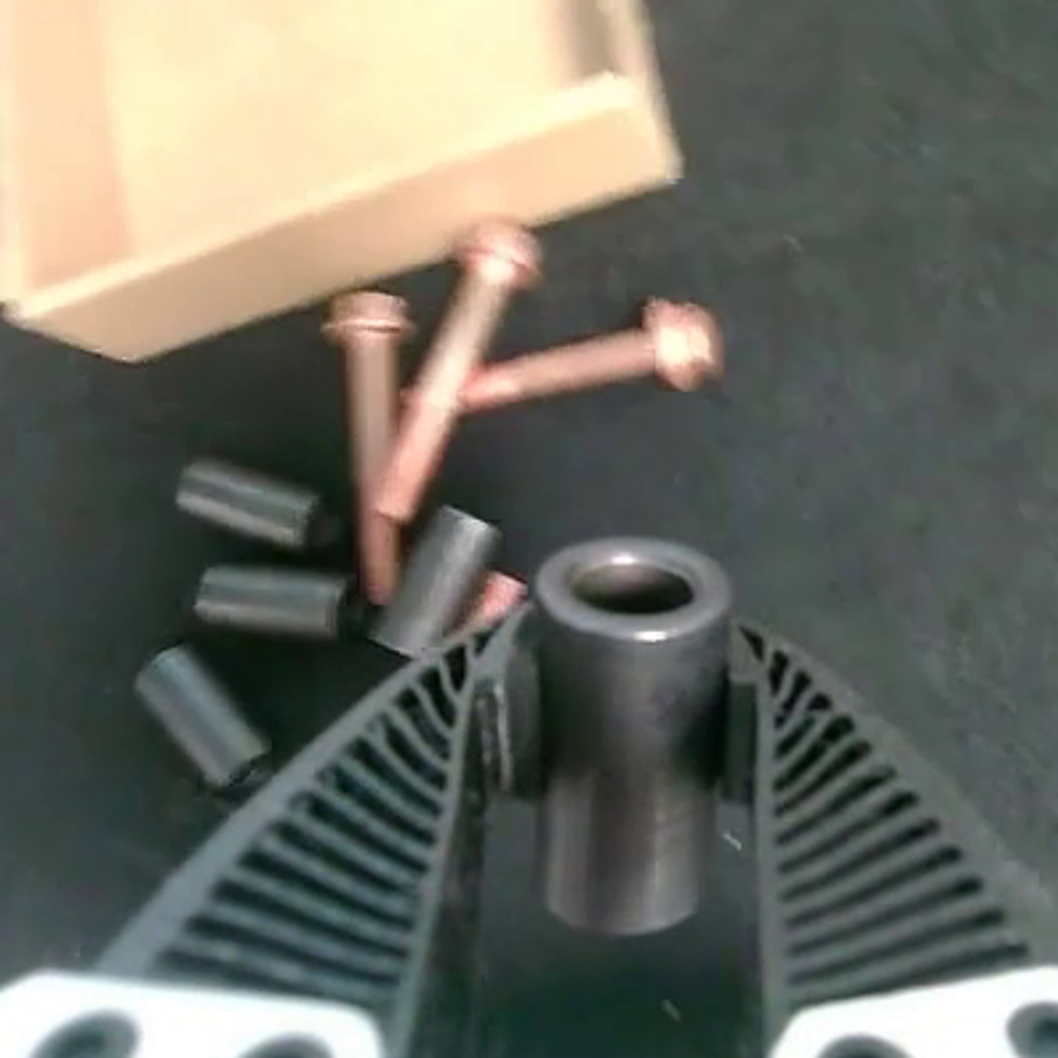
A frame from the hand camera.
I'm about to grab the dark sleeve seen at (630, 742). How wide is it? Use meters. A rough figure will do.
0.02m.
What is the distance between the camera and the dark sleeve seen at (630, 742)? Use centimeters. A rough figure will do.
13cm.
